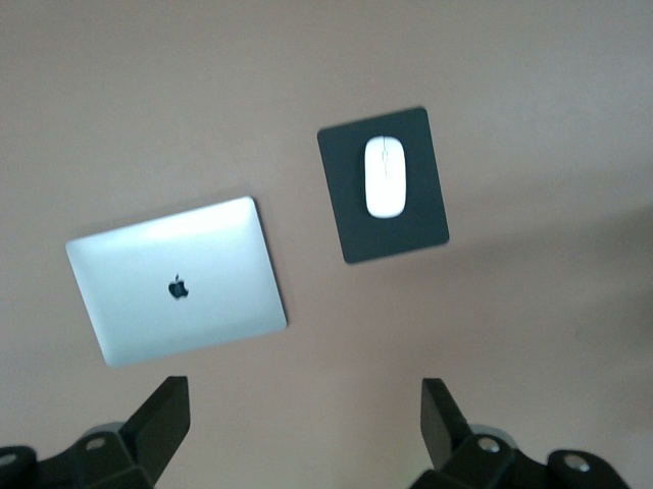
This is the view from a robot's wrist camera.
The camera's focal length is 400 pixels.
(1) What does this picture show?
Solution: A closed silver laptop and a white mouse on a dark mouse pad lie on a plain pale surface, with black gripper parts at the bottom edge.
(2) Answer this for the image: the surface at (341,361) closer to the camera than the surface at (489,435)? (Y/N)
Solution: N
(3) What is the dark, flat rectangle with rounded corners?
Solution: A mouse pad
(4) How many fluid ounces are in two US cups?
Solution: 16 fluid ounces
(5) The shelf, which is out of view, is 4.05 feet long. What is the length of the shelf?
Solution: 4.05 feet
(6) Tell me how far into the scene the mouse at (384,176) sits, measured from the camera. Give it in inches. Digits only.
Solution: 22.1
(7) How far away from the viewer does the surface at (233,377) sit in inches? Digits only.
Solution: 25.3
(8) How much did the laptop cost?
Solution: I can't tell its price from the photo.
